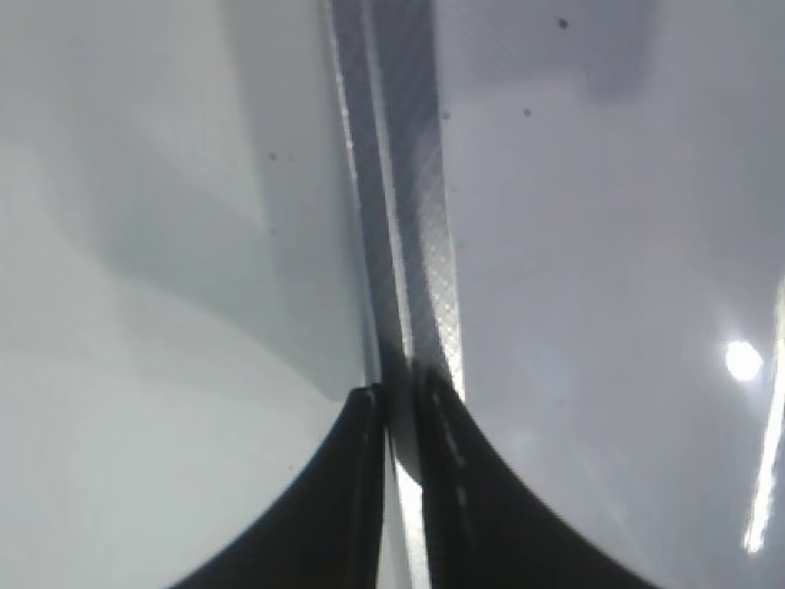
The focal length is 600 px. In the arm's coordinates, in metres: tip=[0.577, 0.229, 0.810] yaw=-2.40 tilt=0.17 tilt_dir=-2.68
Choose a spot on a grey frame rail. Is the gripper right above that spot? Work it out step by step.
Grey frame rail: pixel (405, 184)
Where the gripper would land: (396, 405)
Error right in the image ≈ 0.002 m
Error up in the image ≈ 0.047 m
Image right, in the arm's axes = (cos(yaw), sin(yaw)) = (cos(-2.40), sin(-2.40)) = (-0.737, -0.675)
Image up, in the arm's axes = (-sin(yaw), cos(yaw)) = (0.675, -0.737)
Move = error right · image right + error up · image up = 0.002 · (-0.737, -0.675) + 0.047 · (0.675, -0.737) = (0.030, -0.036) m
New position = tip + move = (0.577, 0.229) + (0.030, -0.036) = (0.607, 0.193) m
Distance to move = √(0.030² + (-0.036)²) = 0.047 m
Lined up (within 0.02 m)? 0.047 ≥ 0.02, so no
